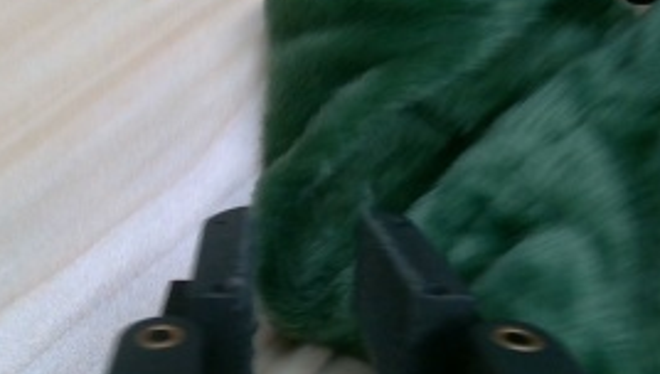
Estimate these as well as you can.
* **point column 506, row 244 depth from viewpoint (metres):** 0.101
* **point column 493, row 158 depth from viewpoint (metres):** 0.107
* **point column 417, row 47 depth from viewpoint (metres):** 0.130
* **point column 107, row 257 depth from viewpoint (metres):** 0.129
* **point column 304, row 330 depth from viewpoint (metres):** 0.109
